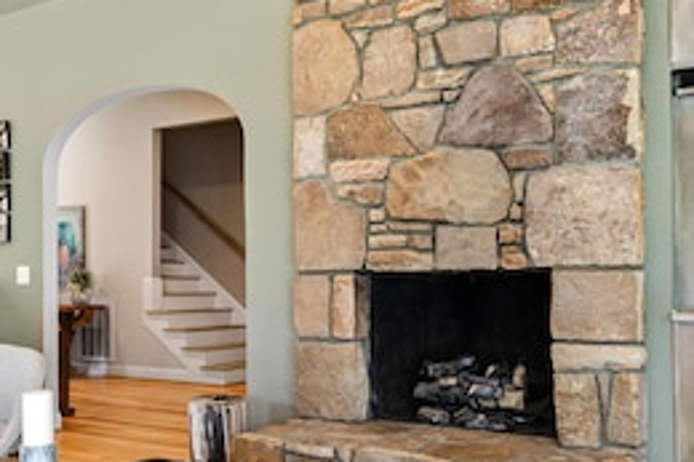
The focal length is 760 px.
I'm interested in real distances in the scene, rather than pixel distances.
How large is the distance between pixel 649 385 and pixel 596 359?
0.94 ft

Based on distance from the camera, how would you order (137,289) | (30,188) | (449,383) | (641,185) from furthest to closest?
(137,289)
(30,188)
(449,383)
(641,185)

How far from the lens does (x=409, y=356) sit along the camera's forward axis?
3900 mm

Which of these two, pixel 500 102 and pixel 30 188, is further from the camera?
pixel 30 188

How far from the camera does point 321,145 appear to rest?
3820 mm

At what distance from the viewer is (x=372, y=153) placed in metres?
3.66

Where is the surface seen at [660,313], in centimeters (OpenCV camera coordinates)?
(129, 35, 314)

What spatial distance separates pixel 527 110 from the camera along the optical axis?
10.7ft

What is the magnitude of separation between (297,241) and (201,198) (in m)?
5.29

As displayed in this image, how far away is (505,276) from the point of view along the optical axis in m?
3.67

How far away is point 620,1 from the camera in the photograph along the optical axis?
3074 millimetres

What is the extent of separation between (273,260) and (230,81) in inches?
40.8

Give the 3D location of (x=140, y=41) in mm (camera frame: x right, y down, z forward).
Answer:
(-1261, -1147, 4697)

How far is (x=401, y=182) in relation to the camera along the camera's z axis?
355 cm

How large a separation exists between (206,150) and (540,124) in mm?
6291

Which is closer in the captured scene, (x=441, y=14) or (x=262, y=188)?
(x=441, y=14)

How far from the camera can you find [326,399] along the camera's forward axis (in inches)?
146

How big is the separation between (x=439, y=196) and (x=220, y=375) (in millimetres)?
4728

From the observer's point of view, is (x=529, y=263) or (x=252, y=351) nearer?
(x=529, y=263)

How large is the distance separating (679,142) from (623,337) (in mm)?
899

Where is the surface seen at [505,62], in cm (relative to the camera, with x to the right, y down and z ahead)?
(68, -72, 333)

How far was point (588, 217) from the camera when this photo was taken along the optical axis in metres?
3.09

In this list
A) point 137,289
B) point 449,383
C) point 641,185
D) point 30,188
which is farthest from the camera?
point 137,289
